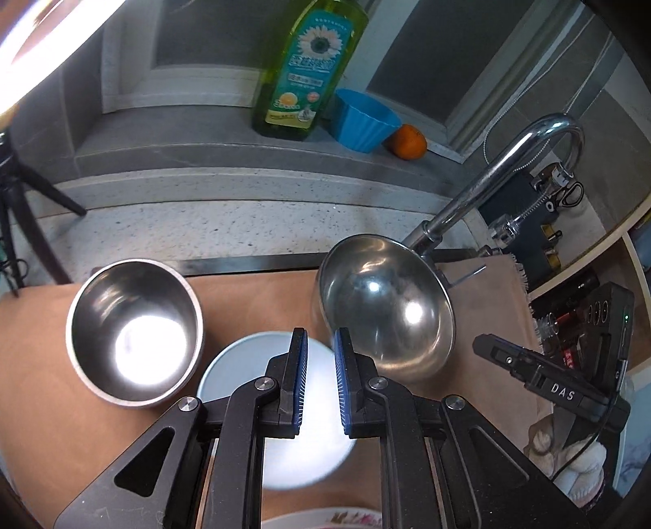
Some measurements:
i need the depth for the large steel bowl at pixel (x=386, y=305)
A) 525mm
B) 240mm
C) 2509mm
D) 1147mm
B) 240mm
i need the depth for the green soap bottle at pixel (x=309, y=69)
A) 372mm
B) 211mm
B) 211mm
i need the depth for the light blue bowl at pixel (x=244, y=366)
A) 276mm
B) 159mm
B) 159mm
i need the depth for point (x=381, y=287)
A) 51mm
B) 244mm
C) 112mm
B) 244mm
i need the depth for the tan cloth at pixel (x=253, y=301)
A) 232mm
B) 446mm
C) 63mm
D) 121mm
A) 232mm
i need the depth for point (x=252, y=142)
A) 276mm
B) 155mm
A) 276mm
